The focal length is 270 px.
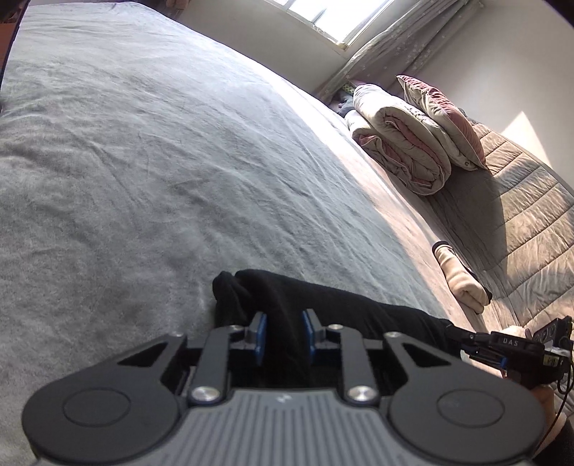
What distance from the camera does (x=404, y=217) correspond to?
662 millimetres

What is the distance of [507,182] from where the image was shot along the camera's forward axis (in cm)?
90.6

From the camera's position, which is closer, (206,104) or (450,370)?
(450,370)

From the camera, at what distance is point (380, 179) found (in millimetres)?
801

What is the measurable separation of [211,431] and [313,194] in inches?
14.32

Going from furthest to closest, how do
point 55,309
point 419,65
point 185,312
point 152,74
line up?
point 419,65
point 152,74
point 185,312
point 55,309

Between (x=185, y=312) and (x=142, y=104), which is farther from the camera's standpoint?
(x=142, y=104)

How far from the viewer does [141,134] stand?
22.2 cm

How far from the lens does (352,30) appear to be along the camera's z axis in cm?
182.1

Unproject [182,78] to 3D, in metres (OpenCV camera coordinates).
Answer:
(-0.183, -0.318, 0.390)

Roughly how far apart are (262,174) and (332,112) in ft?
4.032

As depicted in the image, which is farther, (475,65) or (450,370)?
(475,65)

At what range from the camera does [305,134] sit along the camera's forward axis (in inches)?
23.14

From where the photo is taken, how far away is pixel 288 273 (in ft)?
0.750

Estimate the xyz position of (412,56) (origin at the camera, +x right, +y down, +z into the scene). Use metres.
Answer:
(1.229, -1.853, 1.808)

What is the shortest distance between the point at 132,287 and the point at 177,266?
3.6cm

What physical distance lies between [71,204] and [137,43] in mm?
575

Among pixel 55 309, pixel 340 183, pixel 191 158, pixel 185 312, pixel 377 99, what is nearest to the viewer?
pixel 55 309

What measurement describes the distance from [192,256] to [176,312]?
4.5 cm

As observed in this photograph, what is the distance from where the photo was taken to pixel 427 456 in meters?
0.037

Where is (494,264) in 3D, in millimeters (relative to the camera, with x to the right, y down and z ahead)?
(839, 47, 816)

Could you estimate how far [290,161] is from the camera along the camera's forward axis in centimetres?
40.3

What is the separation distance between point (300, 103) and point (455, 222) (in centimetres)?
84.7
